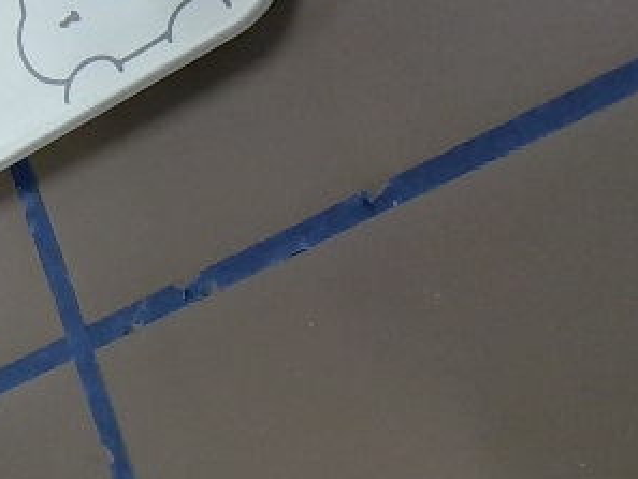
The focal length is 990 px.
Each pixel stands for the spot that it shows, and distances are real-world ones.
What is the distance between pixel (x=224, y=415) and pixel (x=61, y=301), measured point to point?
about 8.3 centimetres
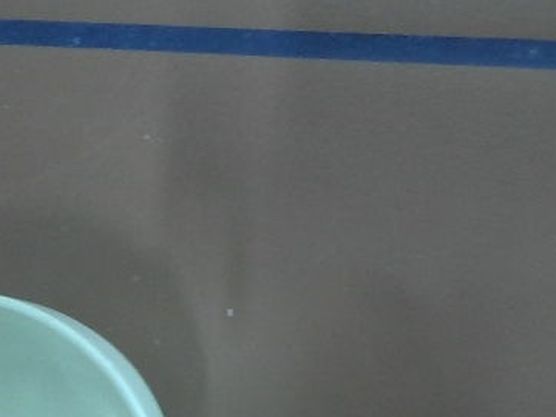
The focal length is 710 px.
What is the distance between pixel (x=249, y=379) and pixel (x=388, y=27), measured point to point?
about 13.8 centimetres
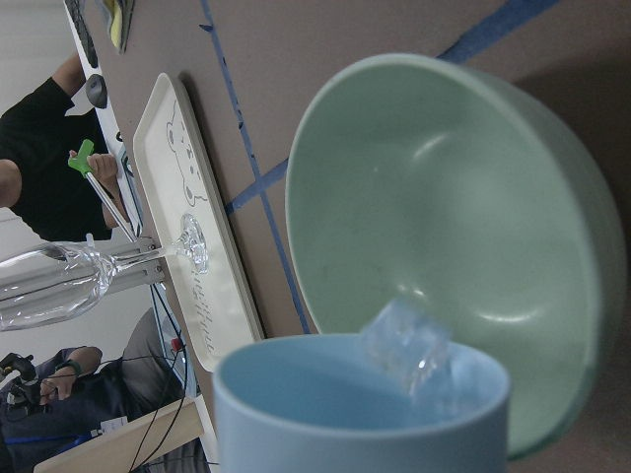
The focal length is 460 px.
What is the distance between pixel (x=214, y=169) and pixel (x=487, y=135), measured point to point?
about 29.7 centimetres
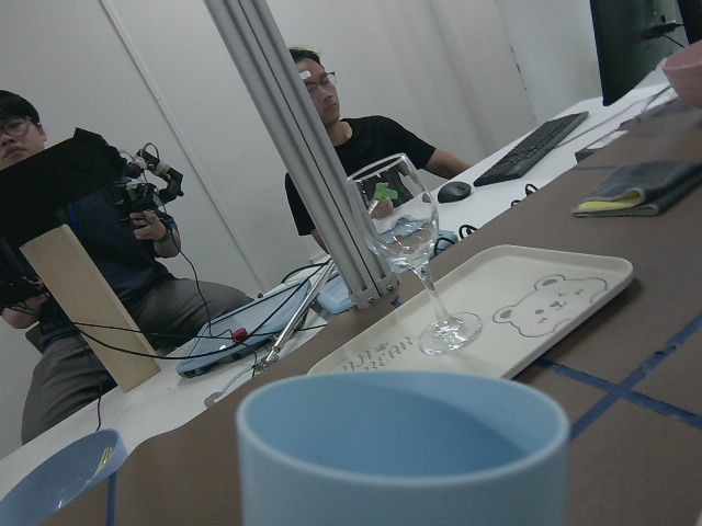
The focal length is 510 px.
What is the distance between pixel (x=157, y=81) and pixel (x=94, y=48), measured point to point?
about 27.7 centimetres
